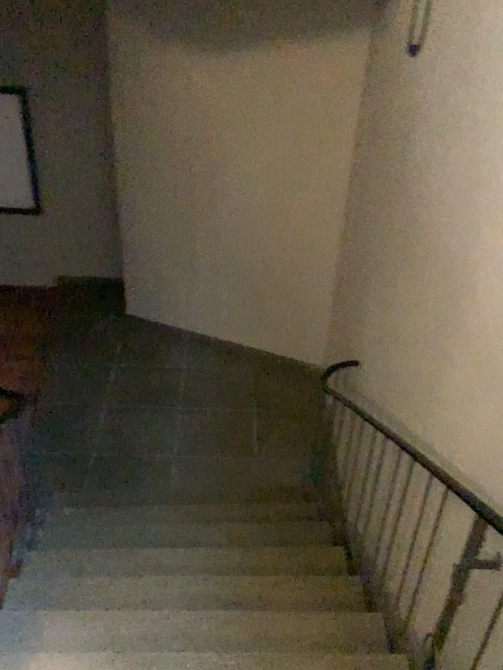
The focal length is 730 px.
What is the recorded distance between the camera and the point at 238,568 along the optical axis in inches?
136

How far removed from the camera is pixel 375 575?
347 centimetres

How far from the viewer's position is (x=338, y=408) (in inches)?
178

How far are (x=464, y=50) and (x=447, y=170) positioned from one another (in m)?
0.43

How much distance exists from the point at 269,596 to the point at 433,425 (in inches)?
41.8

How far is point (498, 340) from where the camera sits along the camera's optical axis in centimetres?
233

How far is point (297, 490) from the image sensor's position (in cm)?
495

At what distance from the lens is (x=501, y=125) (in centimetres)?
237

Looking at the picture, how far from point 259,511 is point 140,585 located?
1.32 metres

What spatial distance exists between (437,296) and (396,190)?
0.91m

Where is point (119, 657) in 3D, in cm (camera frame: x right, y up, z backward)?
(-49, -120, -264)

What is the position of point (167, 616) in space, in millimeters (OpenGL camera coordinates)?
(-347, -1166, -2960)

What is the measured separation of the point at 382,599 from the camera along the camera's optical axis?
3188 millimetres

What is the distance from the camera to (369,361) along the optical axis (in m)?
4.01

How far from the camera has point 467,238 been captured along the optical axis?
2606 mm

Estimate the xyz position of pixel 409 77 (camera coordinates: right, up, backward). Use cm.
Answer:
(75, 122, -352)
